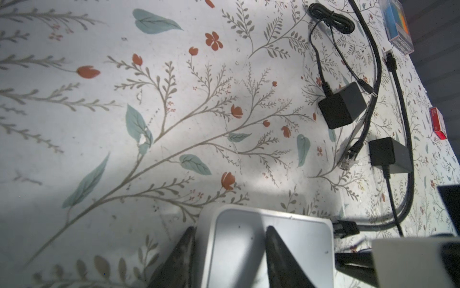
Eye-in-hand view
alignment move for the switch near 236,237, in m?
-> 0.004 m right; 0.004 m up
